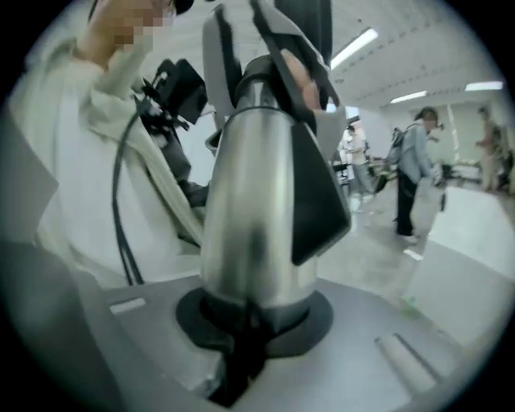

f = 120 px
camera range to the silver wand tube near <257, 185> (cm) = 5
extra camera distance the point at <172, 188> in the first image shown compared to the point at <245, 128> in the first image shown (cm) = 16
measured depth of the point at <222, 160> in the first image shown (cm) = 6
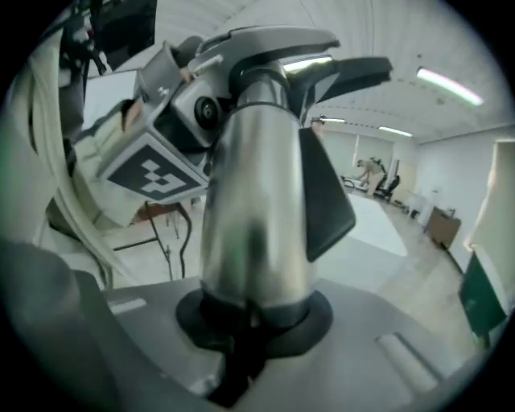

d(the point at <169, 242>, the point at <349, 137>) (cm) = 688
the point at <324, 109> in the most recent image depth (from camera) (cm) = 321
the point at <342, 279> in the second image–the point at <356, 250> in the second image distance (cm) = 34
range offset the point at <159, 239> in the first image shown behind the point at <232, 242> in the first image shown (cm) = 15
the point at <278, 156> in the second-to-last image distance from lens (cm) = 6
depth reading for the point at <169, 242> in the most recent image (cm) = 125
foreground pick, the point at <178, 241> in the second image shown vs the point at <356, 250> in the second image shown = point at <356, 250> in the second image shown
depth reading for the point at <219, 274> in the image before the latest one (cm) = 5
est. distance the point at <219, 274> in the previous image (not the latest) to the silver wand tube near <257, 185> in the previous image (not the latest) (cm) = 4
